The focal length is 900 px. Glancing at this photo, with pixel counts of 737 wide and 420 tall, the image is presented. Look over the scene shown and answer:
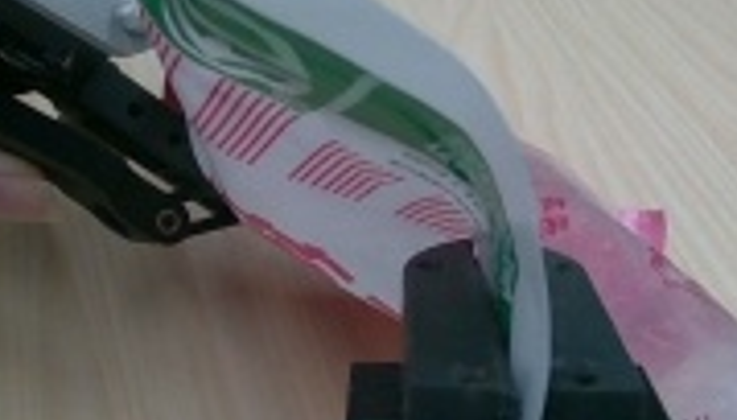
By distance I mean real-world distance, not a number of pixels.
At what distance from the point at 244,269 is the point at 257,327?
0.022 meters

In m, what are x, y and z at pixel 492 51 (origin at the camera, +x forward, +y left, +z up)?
(0.372, -0.052, 0.065)

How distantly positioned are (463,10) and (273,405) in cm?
20.7

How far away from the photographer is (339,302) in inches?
10.95

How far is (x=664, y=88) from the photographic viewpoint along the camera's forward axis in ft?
1.223

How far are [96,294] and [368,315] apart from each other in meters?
0.081

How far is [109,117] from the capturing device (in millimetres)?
184

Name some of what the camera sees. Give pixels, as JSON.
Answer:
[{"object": "packet", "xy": [656, 306]}]

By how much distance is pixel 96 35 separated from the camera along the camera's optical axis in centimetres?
12.5

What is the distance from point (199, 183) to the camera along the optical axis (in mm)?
196

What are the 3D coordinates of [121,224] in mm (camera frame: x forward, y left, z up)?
(195, 53, -3)

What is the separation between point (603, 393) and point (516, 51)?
31.2 centimetres

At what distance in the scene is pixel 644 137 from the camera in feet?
1.148

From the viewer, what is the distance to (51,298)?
26.4 cm

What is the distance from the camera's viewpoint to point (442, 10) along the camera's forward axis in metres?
0.385
